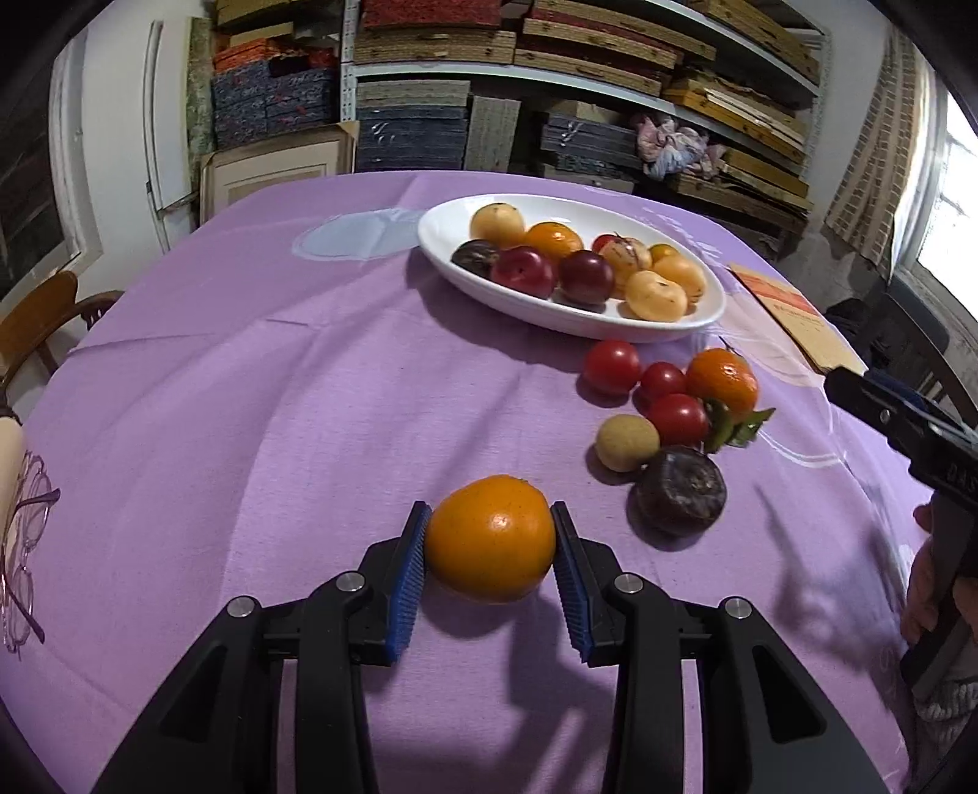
- Before I do anything, I need to know how wide the small orange fruit @ (x=490, y=539) is.
(A) 35 millimeters (B) 21 millimeters
- A
- Depth to the small orange fruit @ (x=490, y=539), please.
(A) 45 millimeters (B) 91 millimeters (C) 22 millimeters
- B
- Tell me how far into the scene the white plate sits, measured from the camera.
(A) 152 millimeters (B) 553 millimeters (C) 1056 millimeters (D) 289 millimeters
- D
